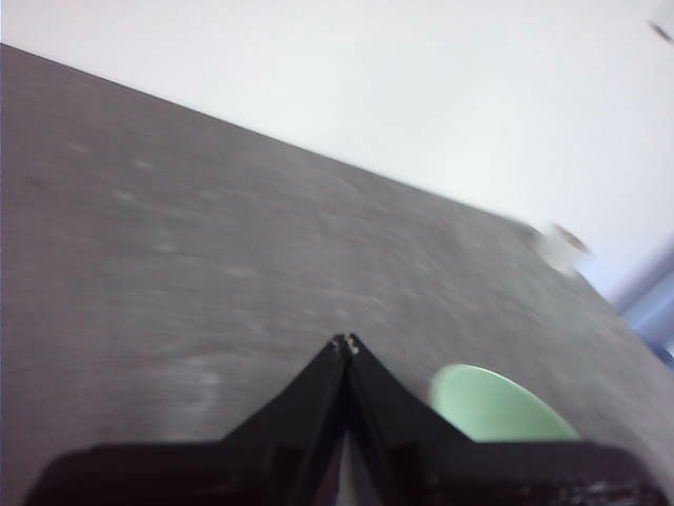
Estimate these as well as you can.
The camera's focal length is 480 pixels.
[request] to point at the green bowl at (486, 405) how must the gripper move in left right and up down
(in cm) Leave out the unit. Positive means left and down.
[reply] -11.7, 18.5
[request] How much approach distance remains between the fingertips and the green bowl, in cm? Leave out the unit.
[reply] 21.3
